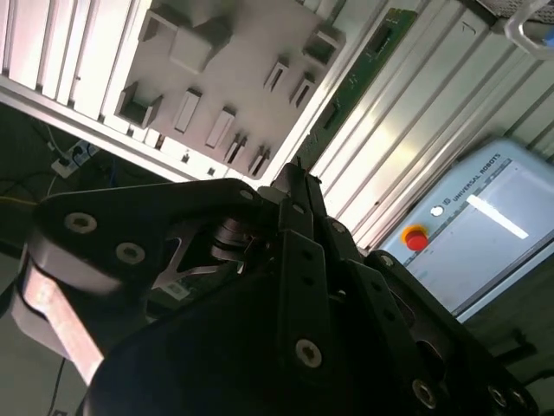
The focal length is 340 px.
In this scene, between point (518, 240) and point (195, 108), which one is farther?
point (518, 240)

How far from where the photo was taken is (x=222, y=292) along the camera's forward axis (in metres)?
0.079

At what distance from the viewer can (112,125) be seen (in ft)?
1.490

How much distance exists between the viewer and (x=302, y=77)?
409 mm

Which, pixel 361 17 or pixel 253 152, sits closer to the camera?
pixel 361 17

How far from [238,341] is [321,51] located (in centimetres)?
37.0

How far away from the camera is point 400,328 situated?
0.271 feet

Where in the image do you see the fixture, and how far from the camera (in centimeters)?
(247, 39), 38.9 centimeters

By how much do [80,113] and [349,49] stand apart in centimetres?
35.1

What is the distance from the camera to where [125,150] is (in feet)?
1.558

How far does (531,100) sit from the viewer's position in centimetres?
42.5

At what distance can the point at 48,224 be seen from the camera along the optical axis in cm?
7.0

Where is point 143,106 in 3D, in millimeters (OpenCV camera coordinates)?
(-168, -126, 434)

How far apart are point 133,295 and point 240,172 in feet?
1.365

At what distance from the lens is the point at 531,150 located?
46.0 centimetres

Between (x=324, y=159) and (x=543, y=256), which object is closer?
(x=324, y=159)

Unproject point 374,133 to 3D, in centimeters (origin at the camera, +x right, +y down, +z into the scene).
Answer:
(13.1, -9.6, 45.4)

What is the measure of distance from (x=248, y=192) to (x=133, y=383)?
0.246 feet
